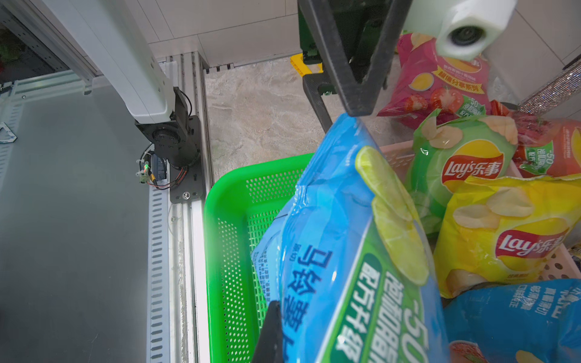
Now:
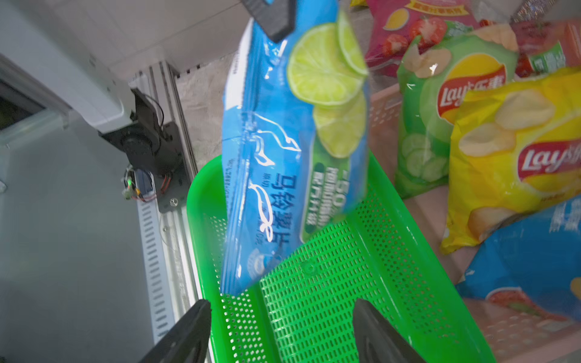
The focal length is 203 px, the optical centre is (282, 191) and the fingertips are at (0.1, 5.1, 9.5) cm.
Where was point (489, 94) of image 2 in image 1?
[487, 183]
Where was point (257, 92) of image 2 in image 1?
[318, 171]
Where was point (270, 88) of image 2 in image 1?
[333, 168]
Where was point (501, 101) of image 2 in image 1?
[495, 191]
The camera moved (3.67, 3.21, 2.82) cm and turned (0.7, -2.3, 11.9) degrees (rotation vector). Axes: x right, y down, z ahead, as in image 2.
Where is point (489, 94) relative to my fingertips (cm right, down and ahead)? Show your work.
Match in image 1: (487, 183)
Lens distortion: small, but non-square pixels can throw off triangulation
Depth ≈ 19.9 cm
Right of the camera ≈ 20.4 cm
Down from the camera ≈ -9.0 cm
From the fingertips = (right, down, depth) − fingertips = (20.4, -9.0, 19.9) − (0.1, 5.1, 9.5) = (20.3, -14.1, 10.4) cm
Between the fingers? no
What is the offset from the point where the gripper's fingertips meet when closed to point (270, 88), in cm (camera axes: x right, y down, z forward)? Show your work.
Match in image 1: (333, 168)
Lens distortion: small, but non-square pixels can throw off triangulation
Depth ≈ 11.5 cm
Right of the camera ≈ -0.7 cm
Down from the camera ≈ -5.5 cm
From the fingertips = (right, down, depth) − fingertips = (-0.7, -5.5, 11.5) − (0.1, 5.1, 9.5) = (-0.8, -10.6, 2.0) cm
Between the fingers? no
